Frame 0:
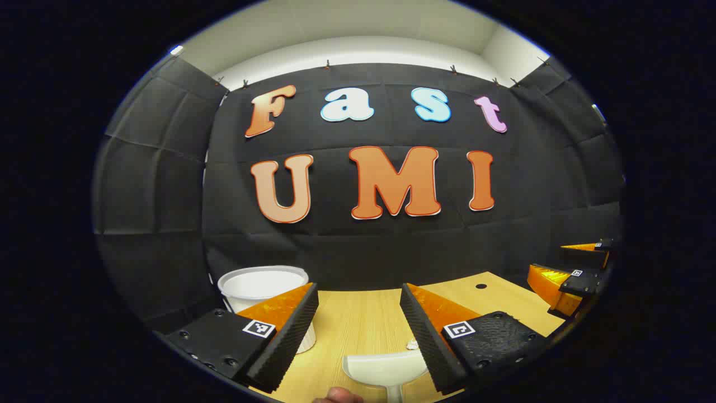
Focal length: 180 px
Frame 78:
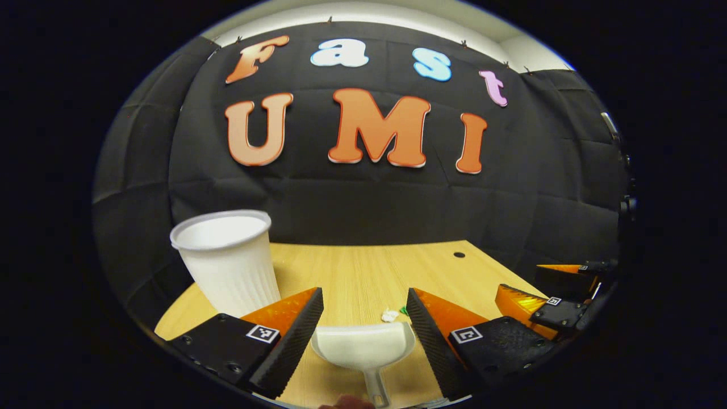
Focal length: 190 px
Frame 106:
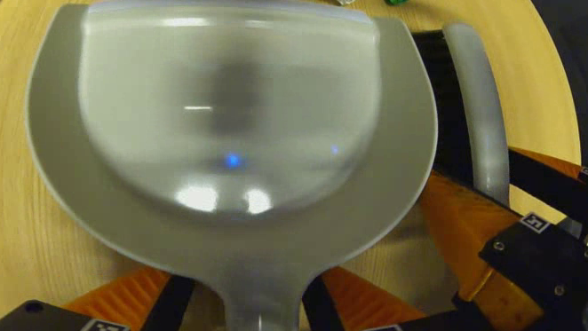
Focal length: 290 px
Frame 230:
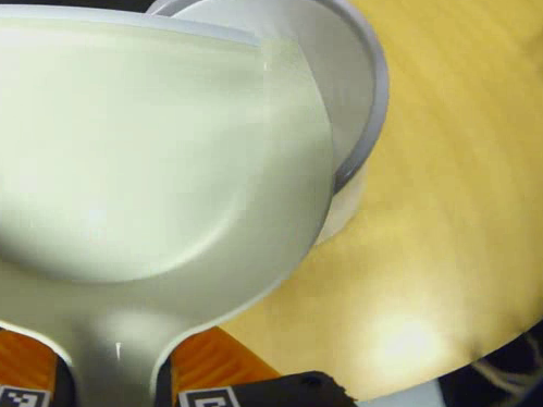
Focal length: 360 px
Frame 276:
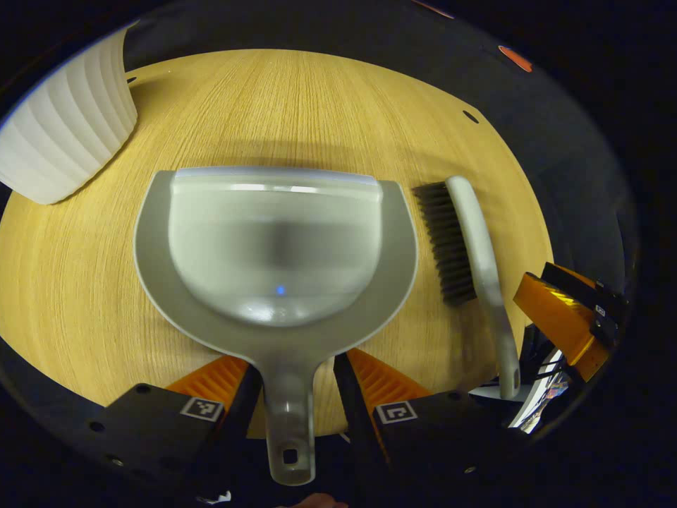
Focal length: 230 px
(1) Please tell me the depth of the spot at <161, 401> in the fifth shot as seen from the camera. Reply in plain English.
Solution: Somewhere near 4.8 cm.
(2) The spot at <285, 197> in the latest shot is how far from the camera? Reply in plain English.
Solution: 14.1 cm, roughly.
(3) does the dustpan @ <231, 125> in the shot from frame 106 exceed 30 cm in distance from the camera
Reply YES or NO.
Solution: NO
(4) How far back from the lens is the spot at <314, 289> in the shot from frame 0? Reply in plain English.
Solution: About 12.8 cm from the camera.
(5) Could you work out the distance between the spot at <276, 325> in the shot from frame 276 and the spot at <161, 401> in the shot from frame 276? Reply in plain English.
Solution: 8.4 cm
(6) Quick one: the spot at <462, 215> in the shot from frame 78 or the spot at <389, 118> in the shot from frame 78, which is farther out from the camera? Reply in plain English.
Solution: The spot at <462, 215> in the shot from frame 78.
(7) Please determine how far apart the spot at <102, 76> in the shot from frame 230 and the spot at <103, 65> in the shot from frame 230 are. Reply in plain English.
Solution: roughly 0.5 cm
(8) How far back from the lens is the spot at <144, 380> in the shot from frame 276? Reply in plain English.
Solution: The spot at <144, 380> in the shot from frame 276 sits about 9.8 cm away.
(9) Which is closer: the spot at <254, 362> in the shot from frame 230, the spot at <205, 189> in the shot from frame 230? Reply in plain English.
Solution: The spot at <254, 362> in the shot from frame 230 is closer.
